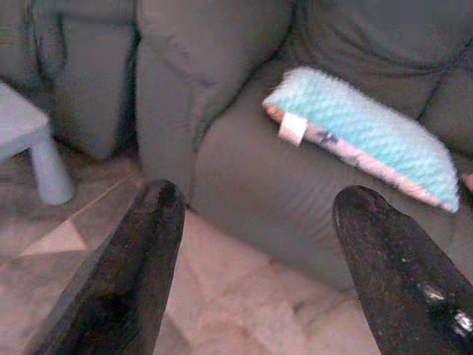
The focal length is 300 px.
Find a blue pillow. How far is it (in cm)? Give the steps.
Pixel: (362, 137)
Edges: (272, 92), (456, 173)
Size in the image = sqrt((456 - 272)**2 + (173 - 92)**2) = 201 px
Physical size ~ 39.0 cm
Depth = focal length * physical size / size in the image = 300 * 39.0 / 201 = 58.2 cm
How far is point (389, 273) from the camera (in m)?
0.067
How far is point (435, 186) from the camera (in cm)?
55.3
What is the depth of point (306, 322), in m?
0.807
